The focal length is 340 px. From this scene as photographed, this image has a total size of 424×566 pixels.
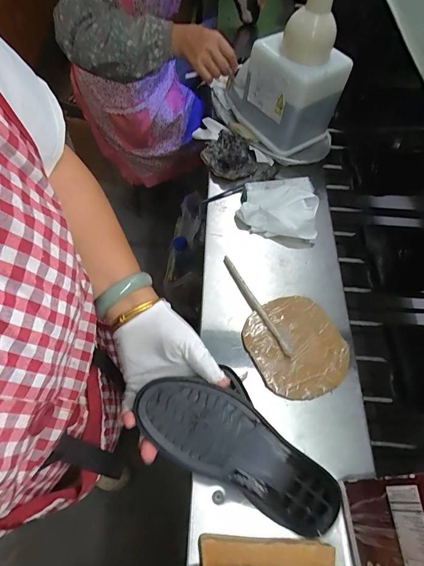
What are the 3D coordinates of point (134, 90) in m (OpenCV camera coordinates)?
(-0.232, -0.579, 1.011)

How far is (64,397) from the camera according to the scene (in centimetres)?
28.9

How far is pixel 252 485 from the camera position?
315 millimetres

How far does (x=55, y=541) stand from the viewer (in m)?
1.00

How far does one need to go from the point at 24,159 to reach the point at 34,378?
140 mm

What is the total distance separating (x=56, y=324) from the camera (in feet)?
0.75

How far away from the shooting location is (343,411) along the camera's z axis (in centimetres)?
49.8

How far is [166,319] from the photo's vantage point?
0.34 metres

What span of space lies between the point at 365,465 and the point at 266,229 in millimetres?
393

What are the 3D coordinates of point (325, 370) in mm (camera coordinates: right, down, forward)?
(168, 129, 508)

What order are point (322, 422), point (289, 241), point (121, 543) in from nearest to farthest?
1. point (322, 422)
2. point (289, 241)
3. point (121, 543)

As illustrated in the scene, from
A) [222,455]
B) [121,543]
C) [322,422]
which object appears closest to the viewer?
[222,455]

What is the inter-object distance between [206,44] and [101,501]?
4.067 ft

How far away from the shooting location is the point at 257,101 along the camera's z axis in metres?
0.68

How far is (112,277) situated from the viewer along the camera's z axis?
1.166ft

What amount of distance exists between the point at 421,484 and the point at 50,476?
361mm

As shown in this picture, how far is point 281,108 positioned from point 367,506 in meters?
0.65

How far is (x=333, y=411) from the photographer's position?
496 millimetres

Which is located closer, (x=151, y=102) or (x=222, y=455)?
(x=222, y=455)

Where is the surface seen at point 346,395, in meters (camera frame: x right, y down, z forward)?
(0.198, 0.166, 0.506)

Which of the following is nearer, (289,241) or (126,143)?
(289,241)

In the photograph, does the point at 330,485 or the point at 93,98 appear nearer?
the point at 330,485

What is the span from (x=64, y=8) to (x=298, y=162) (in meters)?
0.58
